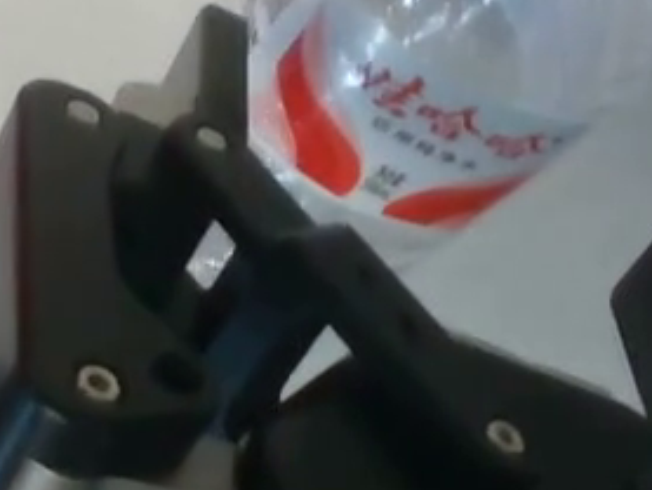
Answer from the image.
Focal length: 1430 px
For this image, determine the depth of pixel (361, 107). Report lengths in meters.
The depth is 0.25 m.
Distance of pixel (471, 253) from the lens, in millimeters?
Its depth is about 413 mm.
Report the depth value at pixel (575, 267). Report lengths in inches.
It's about 16 in away.
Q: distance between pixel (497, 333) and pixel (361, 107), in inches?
roughly 9 in
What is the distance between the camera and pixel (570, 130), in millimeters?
The camera is 242 mm from pixel (570, 130).
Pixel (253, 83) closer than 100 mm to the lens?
No
